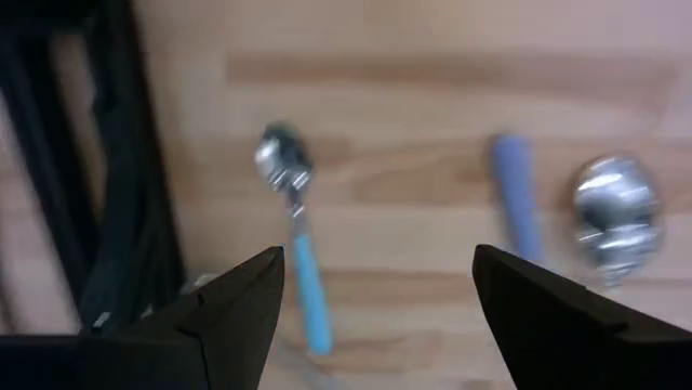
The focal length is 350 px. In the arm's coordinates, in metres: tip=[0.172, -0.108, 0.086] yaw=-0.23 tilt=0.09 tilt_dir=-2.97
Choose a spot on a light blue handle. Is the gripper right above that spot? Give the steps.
Light blue handle: pixel (314, 301)
Where the gripper would land: (381, 166)
Error right in the image ≈ -0.042 m
Error up in the image ≈ -0.093 m
Image right, in the arm's axes = (cos(yaw), sin(yaw)) = (cos(-0.23), sin(-0.23)) = (0.974, -0.228)
Image up, in the arm's axes = (-sin(yaw), cos(yaw)) = (0.228, 0.974)
Move = error right × image right + error up × image up = -0.042 × (0.974, -0.228) + (-0.093) × (0.228, 0.974) = (-0.062, -0.081) m
Target = tip + move = (0.172, -0.108) + (-0.062, -0.081) = (0.110, -0.189) m
Distance to move = √((-0.062)² + (-0.081)²) = 0.102 m
Lined up (within 0.02 m)? 0.102 ≥ 0.02, so no
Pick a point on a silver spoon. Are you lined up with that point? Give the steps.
Silver spoon: pixel (284, 164)
Where the gripper would land: (381, 166)
Error right in the image ≈ -0.056 m
Error up in the image ≈ 0.001 m
Image right, in the arm's axes = (cos(yaw), sin(yaw)) = (cos(-0.23), sin(-0.23)) = (0.974, -0.228)
Image up, in the arm's axes = (-sin(yaw), cos(yaw)) = (0.228, 0.974)
Move = error right × image right + error up × image up = -0.056 × (0.974, -0.228) + 0.001 × (0.228, 0.974) = (-0.054, 0.014) m
Target = tip + move = (0.172, -0.108) + (-0.054, 0.014) = (0.118, -0.094) m
Distance to move = √((-0.054)² + 0.014²) = 0.056 m
Lined up (within 0.02 m)? 0.056 ≥ 0.02, so no
